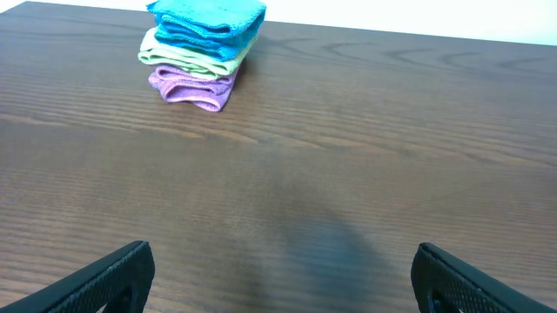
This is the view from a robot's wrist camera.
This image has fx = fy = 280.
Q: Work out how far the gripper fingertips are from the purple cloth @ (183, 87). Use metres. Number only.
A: 0.301
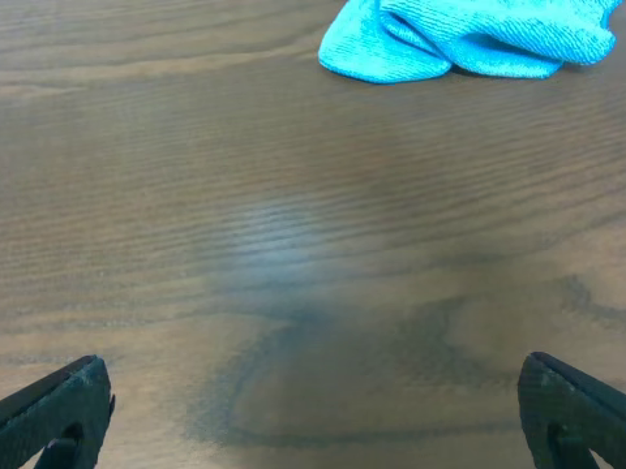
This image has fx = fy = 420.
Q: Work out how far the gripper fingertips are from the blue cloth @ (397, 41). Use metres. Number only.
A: 0.230
